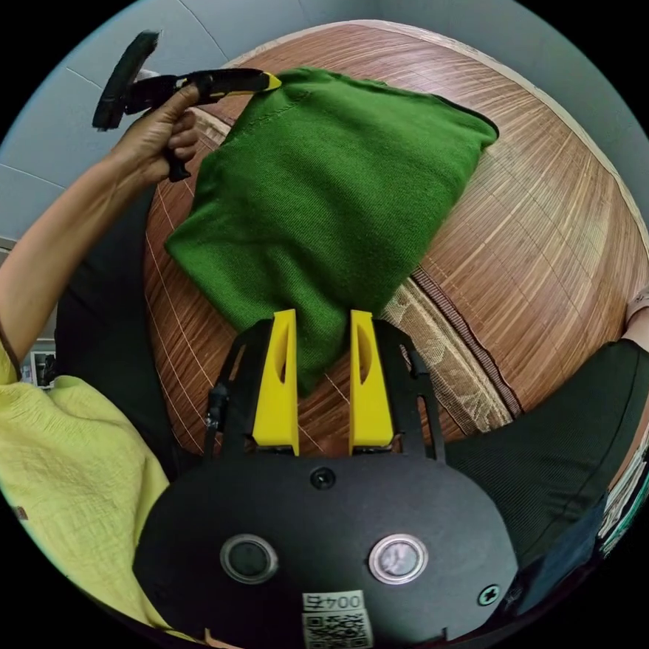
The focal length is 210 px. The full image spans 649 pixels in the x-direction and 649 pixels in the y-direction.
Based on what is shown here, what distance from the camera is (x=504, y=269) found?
155 mm

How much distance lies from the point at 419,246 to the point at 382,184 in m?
0.06

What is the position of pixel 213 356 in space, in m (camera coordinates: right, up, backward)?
(-0.130, -0.038, -0.221)

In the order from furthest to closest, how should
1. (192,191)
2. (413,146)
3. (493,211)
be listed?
(192,191) → (493,211) → (413,146)

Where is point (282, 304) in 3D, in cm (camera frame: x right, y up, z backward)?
(-3.6, 1.7, -17.3)

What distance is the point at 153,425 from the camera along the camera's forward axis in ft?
0.73

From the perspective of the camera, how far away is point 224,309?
0.602 ft

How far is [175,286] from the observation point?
0.24 metres

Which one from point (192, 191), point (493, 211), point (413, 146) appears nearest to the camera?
point (413, 146)

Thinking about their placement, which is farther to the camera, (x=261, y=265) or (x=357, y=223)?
(x=261, y=265)

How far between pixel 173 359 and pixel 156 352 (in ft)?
0.18

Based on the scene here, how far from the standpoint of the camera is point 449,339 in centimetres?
16.8

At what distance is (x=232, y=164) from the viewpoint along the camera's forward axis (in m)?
0.17

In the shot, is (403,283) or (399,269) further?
(403,283)

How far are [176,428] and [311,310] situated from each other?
0.31 m

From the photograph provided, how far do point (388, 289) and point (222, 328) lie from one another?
0.18m

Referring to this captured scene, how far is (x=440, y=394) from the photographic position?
16.6cm

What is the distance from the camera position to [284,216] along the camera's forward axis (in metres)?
0.16

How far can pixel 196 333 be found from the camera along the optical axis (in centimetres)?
23.0

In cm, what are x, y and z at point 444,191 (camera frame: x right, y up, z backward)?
(9.7, 10.6, -12.9)

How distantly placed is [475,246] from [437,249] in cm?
4.3

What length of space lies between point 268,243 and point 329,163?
3.49 inches

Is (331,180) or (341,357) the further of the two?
(341,357)
